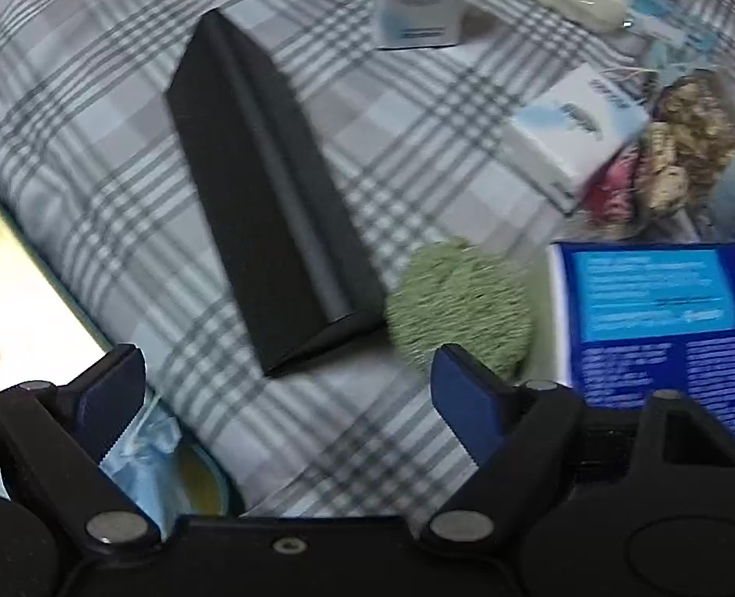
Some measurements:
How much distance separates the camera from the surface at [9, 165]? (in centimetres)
Around 30.2 cm.
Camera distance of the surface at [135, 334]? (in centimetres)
Around 29.0 cm.
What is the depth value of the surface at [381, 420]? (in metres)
Around 0.267 m.
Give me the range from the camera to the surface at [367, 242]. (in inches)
Around 11.2 in.
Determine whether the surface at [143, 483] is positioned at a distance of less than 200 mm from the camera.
No.
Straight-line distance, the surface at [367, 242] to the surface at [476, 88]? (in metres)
Around 0.116 m.
